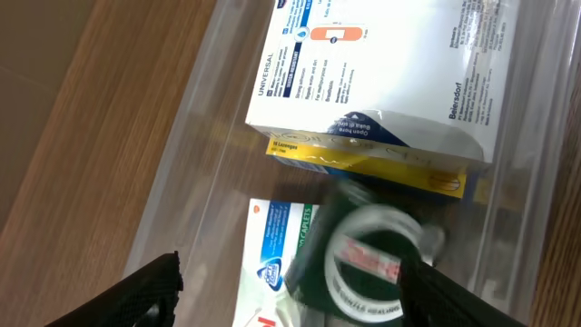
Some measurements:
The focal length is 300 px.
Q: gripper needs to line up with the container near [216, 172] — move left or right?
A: left
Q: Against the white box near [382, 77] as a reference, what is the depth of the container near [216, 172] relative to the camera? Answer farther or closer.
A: farther
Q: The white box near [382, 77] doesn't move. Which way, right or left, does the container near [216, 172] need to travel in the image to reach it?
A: right
